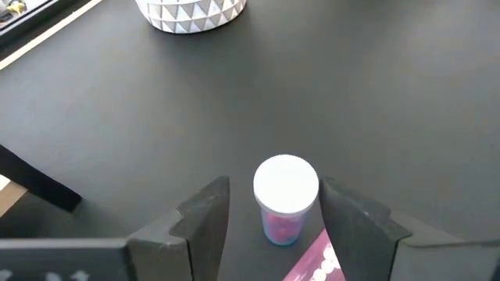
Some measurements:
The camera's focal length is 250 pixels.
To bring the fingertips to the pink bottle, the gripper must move 2.4 centimetres right, 5.4 centimetres down and 1.1 centimetres forward.
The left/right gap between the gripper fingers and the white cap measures 0.4 centimetres right.
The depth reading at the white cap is 10.1 centimetres.
